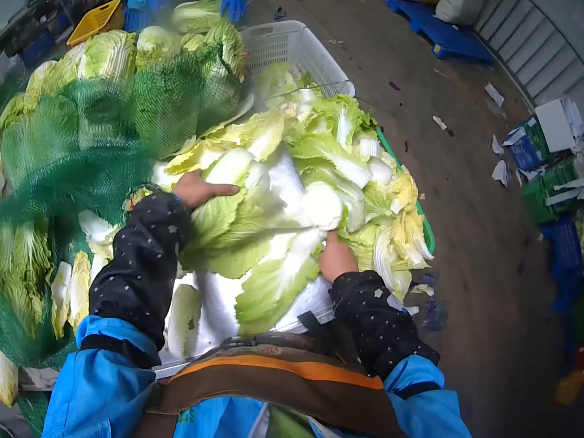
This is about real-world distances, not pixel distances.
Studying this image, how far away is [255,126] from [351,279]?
1.246 feet

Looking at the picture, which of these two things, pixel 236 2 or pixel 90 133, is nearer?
pixel 90 133

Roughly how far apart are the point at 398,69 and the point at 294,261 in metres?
2.18

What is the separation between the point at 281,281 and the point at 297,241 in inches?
3.58

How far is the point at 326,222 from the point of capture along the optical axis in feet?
1.74

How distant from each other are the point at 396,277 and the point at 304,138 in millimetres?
488

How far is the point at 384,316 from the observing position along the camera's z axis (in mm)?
355

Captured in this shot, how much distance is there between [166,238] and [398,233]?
71.2 centimetres

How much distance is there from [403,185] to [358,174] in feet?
0.58

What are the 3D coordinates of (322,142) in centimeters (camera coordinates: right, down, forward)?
(9.2, -22.8, 73.7)

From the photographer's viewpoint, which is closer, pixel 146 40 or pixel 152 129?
pixel 152 129

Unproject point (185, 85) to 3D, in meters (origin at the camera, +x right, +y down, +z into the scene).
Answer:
(-0.210, -0.266, 0.429)

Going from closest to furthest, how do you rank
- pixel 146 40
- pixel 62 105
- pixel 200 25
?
pixel 62 105 → pixel 146 40 → pixel 200 25

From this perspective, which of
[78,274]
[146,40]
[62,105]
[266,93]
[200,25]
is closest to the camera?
[62,105]

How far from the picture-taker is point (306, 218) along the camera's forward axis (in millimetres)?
546

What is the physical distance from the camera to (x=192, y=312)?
1.594 ft

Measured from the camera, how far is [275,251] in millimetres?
533

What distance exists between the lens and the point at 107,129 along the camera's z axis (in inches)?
17.50

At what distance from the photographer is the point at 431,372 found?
0.843 ft

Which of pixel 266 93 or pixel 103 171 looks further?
pixel 266 93

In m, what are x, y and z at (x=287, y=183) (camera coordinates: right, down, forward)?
(-0.009, -0.082, 0.594)

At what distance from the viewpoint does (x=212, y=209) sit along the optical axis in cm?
42.0

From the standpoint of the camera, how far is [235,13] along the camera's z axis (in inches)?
24.04
